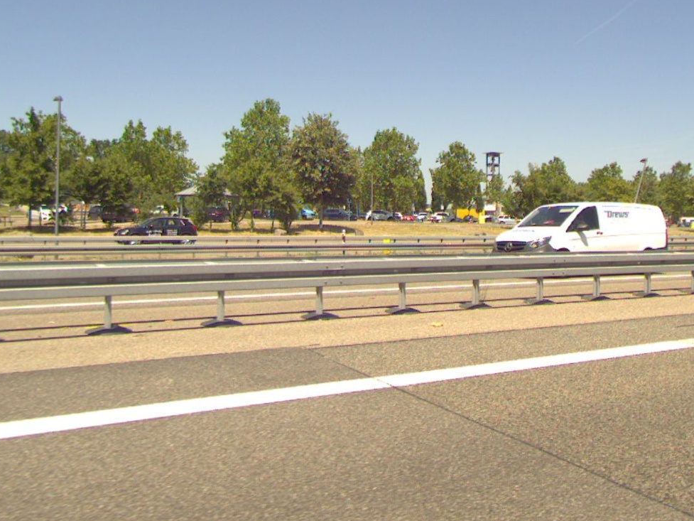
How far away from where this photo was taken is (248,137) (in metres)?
70.4

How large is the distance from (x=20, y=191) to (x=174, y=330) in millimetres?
36535

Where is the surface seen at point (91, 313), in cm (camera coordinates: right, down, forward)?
(-316, 62, 872)

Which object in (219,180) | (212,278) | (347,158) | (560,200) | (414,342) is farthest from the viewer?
(560,200)

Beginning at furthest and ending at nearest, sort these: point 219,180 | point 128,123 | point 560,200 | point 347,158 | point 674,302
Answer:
point 128,123 > point 560,200 > point 347,158 > point 219,180 > point 674,302

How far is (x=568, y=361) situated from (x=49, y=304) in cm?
683

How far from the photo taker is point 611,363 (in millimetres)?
6618

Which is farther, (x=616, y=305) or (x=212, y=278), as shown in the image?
(x=616, y=305)

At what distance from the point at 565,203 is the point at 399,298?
53567 mm

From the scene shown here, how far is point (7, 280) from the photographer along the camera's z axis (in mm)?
7015

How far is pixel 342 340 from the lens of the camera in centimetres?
719

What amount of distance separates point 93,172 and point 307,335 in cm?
3647

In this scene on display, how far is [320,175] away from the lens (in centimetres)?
4835

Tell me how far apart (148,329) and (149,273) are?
599 mm

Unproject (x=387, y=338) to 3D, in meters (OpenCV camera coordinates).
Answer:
(0.42, 0.77, 7.35)

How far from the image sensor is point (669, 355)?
6984 mm

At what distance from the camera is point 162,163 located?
2952 inches

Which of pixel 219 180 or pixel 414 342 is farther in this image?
pixel 219 180

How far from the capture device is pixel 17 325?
7699 mm

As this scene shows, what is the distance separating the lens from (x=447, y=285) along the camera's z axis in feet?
42.5

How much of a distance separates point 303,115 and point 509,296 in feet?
127

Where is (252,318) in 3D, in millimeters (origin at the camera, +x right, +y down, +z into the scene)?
(-1134, 649, 8458)

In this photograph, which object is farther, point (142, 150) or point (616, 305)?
point (142, 150)
